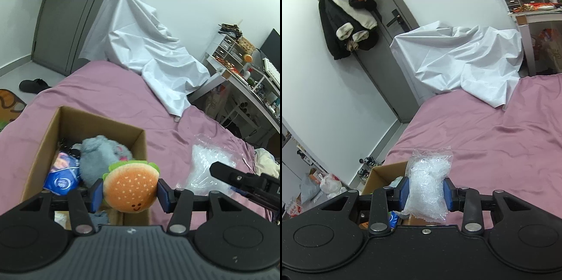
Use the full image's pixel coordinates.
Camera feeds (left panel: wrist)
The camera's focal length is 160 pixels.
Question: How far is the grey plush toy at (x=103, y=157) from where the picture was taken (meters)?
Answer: approximately 0.225 metres

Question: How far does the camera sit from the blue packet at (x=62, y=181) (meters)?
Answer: approximately 0.225 metres

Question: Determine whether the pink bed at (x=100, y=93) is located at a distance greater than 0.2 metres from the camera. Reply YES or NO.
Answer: YES

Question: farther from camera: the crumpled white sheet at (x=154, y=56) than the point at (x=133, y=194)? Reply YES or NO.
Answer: YES

